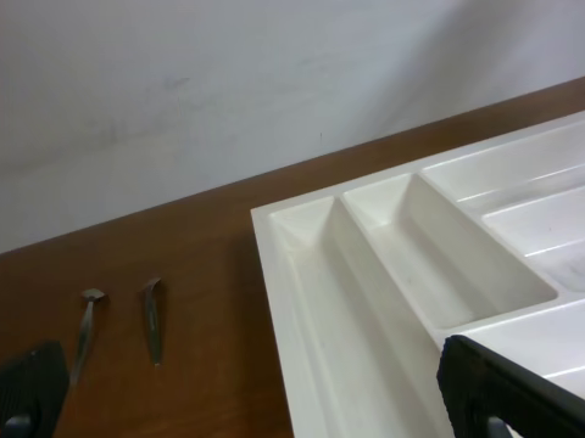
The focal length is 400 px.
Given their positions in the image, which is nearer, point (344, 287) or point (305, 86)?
point (344, 287)

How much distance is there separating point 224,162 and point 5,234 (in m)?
0.38

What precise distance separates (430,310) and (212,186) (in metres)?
0.41

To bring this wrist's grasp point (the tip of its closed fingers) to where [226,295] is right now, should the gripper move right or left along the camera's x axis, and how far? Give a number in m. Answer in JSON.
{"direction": "left", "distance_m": 0.059}

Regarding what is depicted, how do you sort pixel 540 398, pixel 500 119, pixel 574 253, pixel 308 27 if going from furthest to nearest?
pixel 500 119 > pixel 308 27 > pixel 574 253 > pixel 540 398

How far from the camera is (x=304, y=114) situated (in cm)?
60.8

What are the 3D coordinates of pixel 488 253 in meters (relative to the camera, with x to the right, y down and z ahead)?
(0.149, 0.027, 0.316)

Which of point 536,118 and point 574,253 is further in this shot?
point 536,118

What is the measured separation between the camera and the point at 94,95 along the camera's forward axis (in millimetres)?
541

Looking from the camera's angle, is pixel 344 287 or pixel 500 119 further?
pixel 500 119

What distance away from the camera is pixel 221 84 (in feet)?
1.86

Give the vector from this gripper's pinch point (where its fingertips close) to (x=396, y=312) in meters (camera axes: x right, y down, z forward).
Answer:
(0.088, 0.037, 0.212)

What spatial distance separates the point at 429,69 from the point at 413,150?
132 millimetres

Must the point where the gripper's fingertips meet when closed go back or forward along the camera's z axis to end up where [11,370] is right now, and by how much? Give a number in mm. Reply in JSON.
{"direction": "back", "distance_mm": 24}

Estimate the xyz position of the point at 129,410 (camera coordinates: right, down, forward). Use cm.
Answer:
(-13.1, 15.5, 30.6)

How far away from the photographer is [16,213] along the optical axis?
595 mm

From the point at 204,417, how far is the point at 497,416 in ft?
0.85

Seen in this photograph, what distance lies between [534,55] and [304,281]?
1.709ft

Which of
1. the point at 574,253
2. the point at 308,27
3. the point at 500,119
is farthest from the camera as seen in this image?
the point at 500,119

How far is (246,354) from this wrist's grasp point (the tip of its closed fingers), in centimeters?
25.4

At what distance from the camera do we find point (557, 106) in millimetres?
590

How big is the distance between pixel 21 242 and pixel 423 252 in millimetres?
620

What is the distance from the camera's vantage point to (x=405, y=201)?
1.405 feet

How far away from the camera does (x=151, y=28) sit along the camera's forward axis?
517mm

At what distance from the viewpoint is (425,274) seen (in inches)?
14.38

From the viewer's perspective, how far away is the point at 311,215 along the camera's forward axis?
0.42 metres

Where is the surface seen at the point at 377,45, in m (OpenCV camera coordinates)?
(0.121, -0.250, 0.581)
